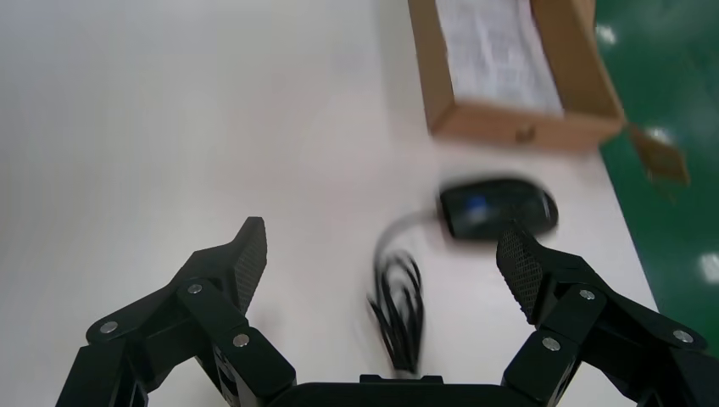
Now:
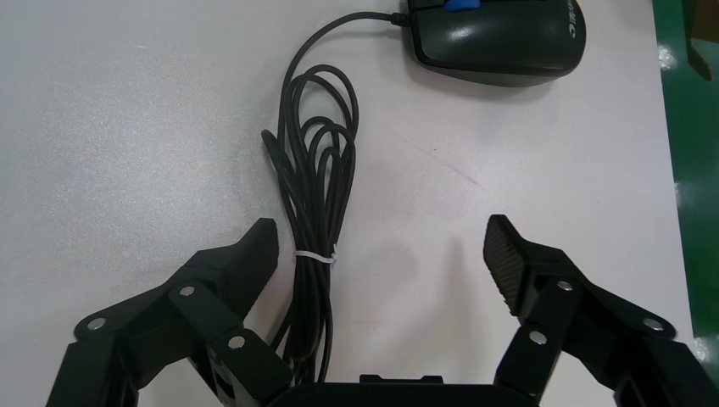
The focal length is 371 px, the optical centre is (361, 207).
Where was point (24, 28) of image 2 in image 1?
[214, 239]
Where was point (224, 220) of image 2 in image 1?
[330, 347]
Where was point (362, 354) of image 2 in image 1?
out of view
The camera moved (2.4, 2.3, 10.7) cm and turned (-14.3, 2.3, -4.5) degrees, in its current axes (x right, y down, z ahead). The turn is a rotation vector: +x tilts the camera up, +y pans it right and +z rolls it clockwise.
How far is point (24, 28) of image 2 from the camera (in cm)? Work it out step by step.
In image 1: (214, 239)
Lens distortion: small
With the camera's turn undone = (214, 239) rotated by (14.3, -2.3, 4.5) degrees = (196, 133)
Shift in x = 196 − 24 = 172 px
Pixels from centre = 196 − 361 = -165 px
Depth = (focal length × move right − pixels from centre × move ahead) / shift = (371 × 2.4 − (-165) × 10.7) / 172 = (890.4 − (-1765.5)) / 172 = 2655.9 / 172 = 15.4 cm
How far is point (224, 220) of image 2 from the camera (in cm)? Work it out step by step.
In image 1: (330, 347)
Lens distortion: small
With the camera's turn undone = (330, 347) rotated by (14.3, -2.3, 4.5) degrees = (310, 246)
Shift in x = 310 − 224 = 86 px
Pixels from centre = 310 − 361 = -51 px
Depth = (focal length × move right − pixels from centre × move ahead) / shift = (371 × 2.4 − (-51) × 10.7) / 86 = (890.4 − (-545.7)) / 86 = 1436.1 / 86 = 16.7 cm
